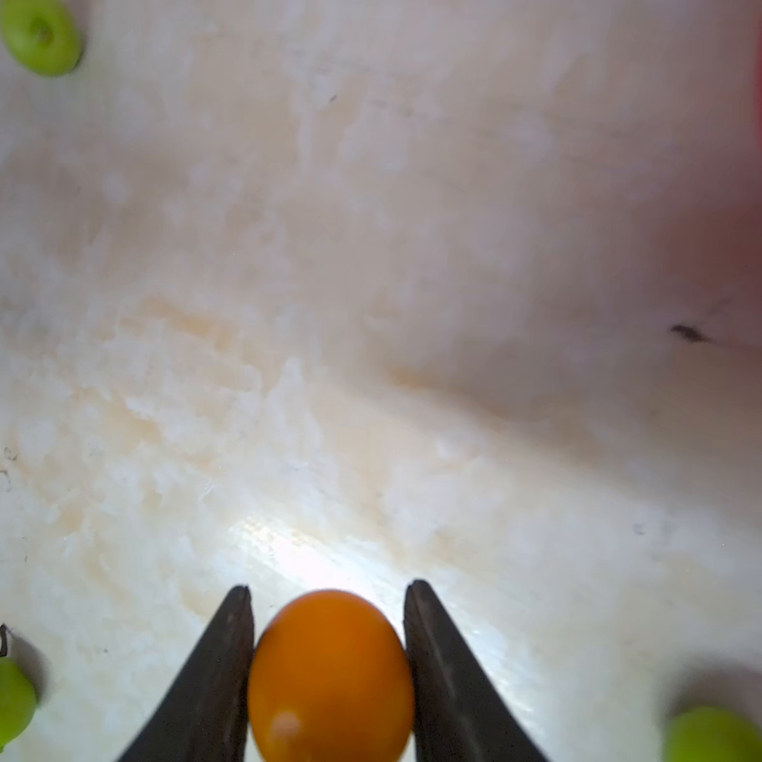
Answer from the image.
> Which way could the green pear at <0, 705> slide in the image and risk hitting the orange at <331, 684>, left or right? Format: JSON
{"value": "right"}
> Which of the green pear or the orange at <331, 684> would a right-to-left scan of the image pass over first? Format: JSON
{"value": "the orange"}
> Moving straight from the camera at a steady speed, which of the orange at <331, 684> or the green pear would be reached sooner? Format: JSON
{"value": "the orange"}
